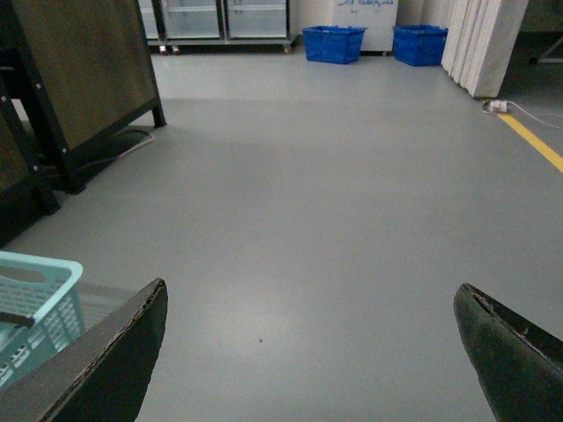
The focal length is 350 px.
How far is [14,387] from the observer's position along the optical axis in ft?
0.202

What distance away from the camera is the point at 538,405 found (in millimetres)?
71

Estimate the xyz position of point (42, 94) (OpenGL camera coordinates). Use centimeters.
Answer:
(-72.4, 36.6, -105.1)

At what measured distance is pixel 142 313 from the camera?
8.2cm

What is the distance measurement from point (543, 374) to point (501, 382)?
13 mm

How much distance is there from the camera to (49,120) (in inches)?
42.50

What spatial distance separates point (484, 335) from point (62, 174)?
4.460 feet

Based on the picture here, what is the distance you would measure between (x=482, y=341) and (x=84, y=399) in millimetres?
90

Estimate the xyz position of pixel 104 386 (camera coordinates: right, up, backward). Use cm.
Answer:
(-3.6, -3.4, -7.0)

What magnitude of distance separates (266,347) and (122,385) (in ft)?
2.115

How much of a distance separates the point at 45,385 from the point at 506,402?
96 mm

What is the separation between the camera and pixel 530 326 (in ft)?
0.260

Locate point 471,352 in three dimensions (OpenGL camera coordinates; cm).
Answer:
(5.0, -3.6, -9.1)

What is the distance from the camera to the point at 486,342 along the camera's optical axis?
85 mm

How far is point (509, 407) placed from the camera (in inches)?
3.12

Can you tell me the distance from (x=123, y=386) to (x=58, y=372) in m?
0.016

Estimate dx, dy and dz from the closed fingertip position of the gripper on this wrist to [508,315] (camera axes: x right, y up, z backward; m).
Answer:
(0.046, -0.001, 0.018)

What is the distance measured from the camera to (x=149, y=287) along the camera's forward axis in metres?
0.091

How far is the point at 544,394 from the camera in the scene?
7.0 cm
